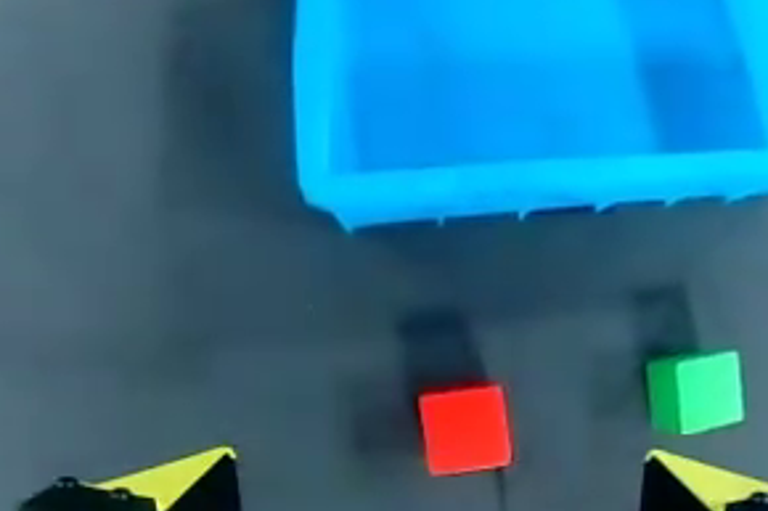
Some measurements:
**For the red cube near <462, 422>, is its width over 4 cm?**
no

**What's the distance from my viewpoint to the green cube near <692, 387>?**
roughly 19.5 cm

**How far does the red cube near <462, 422> lie from the point of view of this shot?**
roughly 19.2 cm

